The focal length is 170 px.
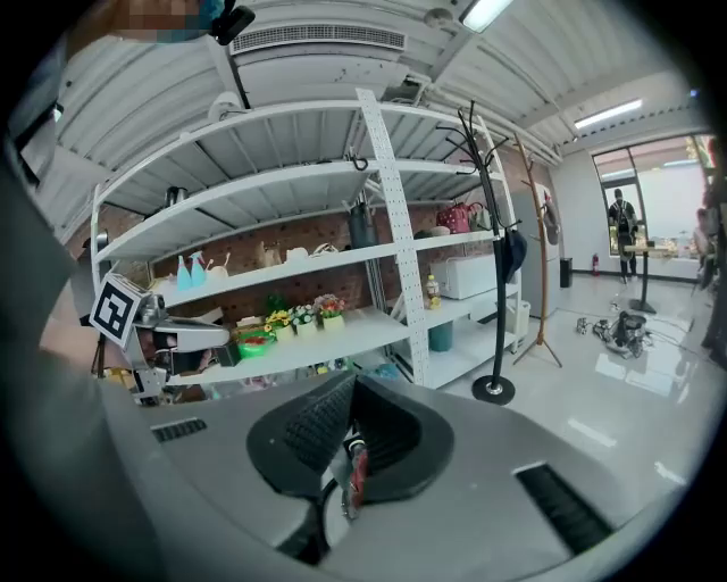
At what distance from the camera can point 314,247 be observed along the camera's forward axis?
133.8 centimetres

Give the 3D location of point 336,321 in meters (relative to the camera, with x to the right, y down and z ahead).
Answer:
(-0.138, 0.181, 1.011)

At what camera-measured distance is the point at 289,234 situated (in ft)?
4.190

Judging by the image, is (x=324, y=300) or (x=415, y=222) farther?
(x=415, y=222)

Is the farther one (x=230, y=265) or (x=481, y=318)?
(x=481, y=318)

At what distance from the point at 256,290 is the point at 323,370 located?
83.0 cm

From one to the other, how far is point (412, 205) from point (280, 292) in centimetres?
139.6

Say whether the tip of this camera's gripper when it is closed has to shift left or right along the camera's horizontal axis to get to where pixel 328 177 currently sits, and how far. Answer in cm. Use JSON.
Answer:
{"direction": "left", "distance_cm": 14.5}

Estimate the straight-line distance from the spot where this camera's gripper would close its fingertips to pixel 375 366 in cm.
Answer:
127.1

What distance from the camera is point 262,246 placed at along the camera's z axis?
0.892m

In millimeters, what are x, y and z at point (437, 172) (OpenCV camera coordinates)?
(436, -664, 808)

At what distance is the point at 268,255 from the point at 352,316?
0.689m

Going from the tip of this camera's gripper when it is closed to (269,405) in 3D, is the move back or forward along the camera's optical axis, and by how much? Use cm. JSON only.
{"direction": "back", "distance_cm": 5.1}

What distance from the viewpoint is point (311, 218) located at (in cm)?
129.7

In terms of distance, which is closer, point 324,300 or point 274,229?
point 324,300

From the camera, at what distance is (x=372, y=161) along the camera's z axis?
2.330ft

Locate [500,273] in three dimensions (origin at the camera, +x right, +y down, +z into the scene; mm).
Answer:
(744, -92, 766)

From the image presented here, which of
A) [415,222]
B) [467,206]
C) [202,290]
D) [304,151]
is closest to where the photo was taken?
[202,290]

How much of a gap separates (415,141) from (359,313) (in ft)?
4.705

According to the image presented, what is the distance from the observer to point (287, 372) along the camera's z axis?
1.344m

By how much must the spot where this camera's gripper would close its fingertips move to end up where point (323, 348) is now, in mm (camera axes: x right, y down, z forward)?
(-174, 231, 709)

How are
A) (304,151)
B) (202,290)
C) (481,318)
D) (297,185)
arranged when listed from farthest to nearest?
(481,318) > (304,151) > (297,185) > (202,290)

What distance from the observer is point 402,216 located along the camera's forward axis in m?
0.778

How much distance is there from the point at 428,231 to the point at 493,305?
1.603 m

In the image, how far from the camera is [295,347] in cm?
87.1

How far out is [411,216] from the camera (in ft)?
4.849

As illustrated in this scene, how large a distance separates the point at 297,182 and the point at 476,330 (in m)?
1.774
